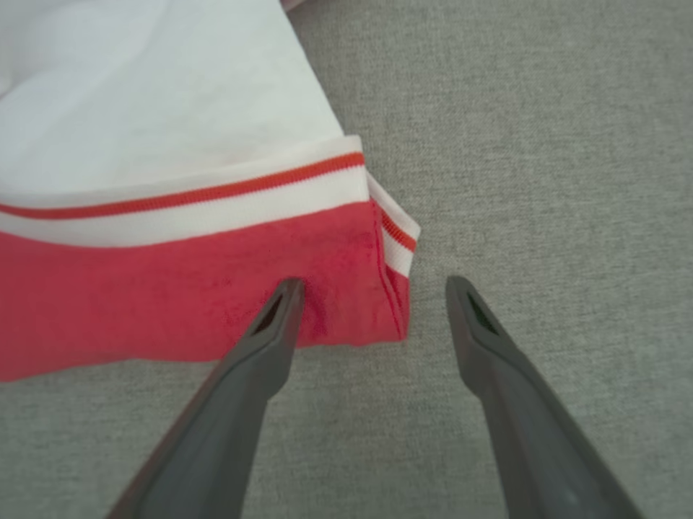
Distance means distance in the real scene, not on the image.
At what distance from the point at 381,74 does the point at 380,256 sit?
7.1 centimetres

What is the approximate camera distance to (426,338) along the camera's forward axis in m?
0.11

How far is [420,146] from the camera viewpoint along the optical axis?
0.12 metres

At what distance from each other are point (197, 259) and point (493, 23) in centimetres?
14.0

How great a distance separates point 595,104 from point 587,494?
13.2 cm

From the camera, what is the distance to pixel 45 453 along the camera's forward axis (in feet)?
0.36

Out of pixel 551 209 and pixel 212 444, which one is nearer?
pixel 212 444

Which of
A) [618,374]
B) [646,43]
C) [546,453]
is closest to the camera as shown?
[546,453]

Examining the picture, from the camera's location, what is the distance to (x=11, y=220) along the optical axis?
11.8 centimetres

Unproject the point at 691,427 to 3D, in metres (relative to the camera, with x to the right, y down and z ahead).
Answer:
(0.111, 0.054, 0.106)

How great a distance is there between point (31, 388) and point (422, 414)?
0.12 m

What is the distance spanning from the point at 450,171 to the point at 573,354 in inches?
2.83

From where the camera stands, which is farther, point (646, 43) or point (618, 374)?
point (646, 43)

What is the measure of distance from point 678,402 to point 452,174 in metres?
0.10

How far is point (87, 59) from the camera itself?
127 millimetres

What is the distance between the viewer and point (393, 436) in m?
0.11

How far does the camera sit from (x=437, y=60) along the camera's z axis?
0.428 ft

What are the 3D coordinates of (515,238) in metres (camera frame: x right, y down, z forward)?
(0.057, -0.007, 0.117)

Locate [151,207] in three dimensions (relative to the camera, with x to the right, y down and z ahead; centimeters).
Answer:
(-6.3, -1.7, 11.6)

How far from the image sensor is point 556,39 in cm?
13.1

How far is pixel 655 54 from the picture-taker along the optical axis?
129 mm

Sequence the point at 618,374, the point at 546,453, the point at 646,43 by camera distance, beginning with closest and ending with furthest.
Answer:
the point at 546,453, the point at 618,374, the point at 646,43

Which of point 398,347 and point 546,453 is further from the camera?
point 398,347
